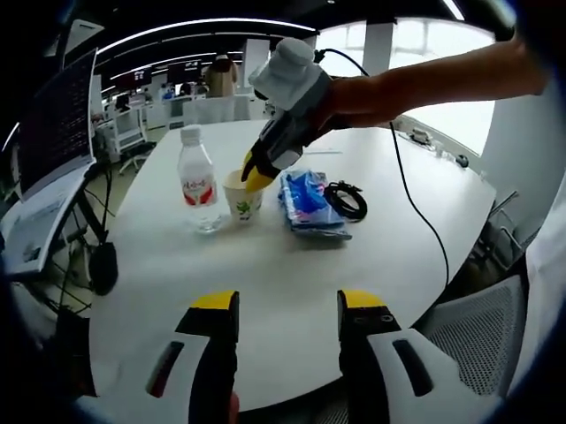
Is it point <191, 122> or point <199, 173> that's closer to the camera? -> Point <199, 173>.
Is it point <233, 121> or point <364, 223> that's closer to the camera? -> Point <364, 223>.
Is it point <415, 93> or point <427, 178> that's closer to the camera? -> Point <415, 93>.
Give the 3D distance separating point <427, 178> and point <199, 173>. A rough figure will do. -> 80 cm.
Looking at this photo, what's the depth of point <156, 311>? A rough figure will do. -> 17 cm.
